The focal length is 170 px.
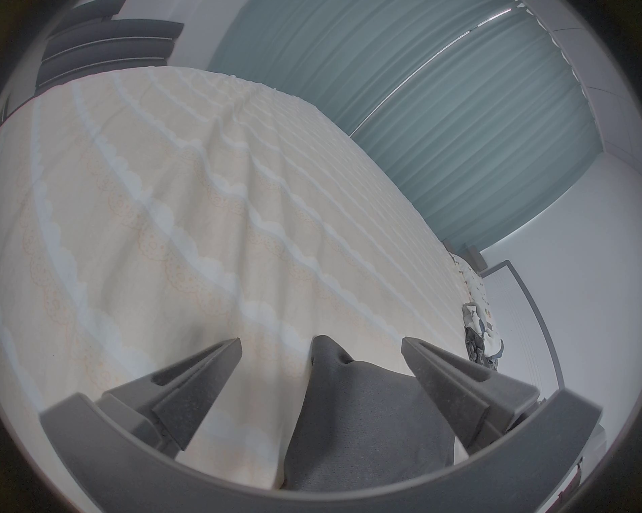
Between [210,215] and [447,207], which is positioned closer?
[210,215]

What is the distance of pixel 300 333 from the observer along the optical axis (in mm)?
130

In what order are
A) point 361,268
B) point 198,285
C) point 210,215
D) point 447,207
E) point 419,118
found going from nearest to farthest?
1. point 198,285
2. point 210,215
3. point 361,268
4. point 419,118
5. point 447,207

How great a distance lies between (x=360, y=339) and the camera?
0.558 ft

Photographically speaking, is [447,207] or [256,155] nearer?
[256,155]

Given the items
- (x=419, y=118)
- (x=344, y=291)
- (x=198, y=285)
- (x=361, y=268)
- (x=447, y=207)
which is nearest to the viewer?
(x=198, y=285)

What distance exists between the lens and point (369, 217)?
0.37 metres

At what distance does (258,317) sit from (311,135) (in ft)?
1.67

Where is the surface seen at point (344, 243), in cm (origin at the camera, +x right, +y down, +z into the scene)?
(3.3, -1.8, 24.2)

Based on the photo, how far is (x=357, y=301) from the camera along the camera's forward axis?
0.20 metres

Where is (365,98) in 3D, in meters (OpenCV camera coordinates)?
(0.333, -1.188, 1.008)

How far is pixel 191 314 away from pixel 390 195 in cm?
75.5

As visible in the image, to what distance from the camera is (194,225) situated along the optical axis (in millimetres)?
111

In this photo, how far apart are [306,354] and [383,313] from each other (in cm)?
13.5

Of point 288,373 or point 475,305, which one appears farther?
point 475,305

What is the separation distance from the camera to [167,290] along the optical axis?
82 mm

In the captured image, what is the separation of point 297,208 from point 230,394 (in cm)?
19.4

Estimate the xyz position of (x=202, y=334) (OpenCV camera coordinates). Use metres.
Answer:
(-0.069, 0.045, 0.085)

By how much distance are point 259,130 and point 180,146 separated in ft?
0.57

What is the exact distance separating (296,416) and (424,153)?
1.63 metres

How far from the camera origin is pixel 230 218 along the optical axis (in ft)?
0.45

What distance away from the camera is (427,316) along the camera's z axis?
319 millimetres

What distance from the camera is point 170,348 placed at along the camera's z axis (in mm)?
69
